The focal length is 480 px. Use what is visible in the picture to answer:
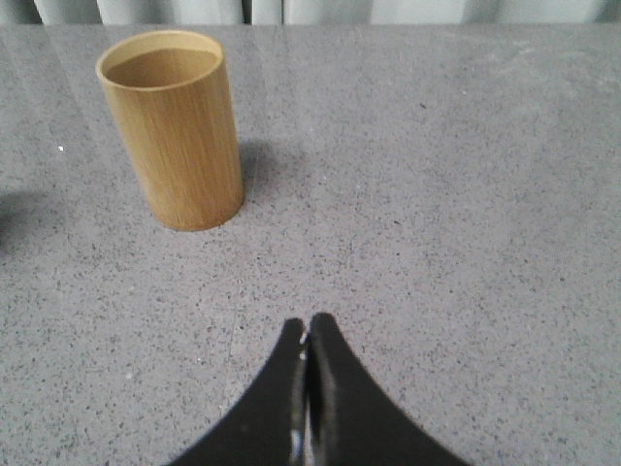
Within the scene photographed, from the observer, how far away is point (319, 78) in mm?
551

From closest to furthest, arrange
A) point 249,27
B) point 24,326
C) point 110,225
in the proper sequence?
point 24,326 < point 110,225 < point 249,27

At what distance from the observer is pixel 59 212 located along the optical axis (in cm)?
40.4

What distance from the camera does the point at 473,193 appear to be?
415 millimetres

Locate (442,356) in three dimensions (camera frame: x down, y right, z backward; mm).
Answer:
(87, 87, -309)

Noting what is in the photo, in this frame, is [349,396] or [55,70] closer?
[349,396]

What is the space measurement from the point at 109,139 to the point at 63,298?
18.8 cm

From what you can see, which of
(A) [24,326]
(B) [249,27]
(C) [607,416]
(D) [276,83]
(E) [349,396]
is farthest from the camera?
(B) [249,27]

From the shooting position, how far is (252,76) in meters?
0.554

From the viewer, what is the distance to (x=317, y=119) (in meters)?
0.494

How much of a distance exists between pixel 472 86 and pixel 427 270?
0.890 feet

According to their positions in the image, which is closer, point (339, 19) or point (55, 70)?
point (55, 70)

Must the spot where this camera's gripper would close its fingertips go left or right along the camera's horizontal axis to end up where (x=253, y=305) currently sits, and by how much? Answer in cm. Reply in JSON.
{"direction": "left", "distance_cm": 4.1}

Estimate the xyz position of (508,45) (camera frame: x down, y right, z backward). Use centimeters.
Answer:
(-21.8, 24.9, -59.5)

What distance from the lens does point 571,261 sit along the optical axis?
1.185ft

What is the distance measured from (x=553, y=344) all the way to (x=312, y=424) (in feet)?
0.885

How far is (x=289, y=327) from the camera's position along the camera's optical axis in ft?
0.342

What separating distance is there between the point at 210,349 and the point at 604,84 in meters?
0.505

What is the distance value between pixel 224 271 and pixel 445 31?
457 millimetres

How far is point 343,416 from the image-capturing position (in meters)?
0.072

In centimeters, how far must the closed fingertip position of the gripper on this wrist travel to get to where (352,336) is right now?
21.0

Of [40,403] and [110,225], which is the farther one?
[110,225]

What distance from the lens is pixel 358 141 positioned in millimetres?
469

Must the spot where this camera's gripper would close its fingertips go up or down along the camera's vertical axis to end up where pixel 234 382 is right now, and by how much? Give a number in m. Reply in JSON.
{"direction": "down", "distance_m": 0.069}

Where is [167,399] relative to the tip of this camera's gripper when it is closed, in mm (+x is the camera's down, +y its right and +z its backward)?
(76, -88, -176)

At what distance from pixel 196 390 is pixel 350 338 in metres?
0.104

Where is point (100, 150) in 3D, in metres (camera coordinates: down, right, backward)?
(-0.068, -0.198, -0.461)
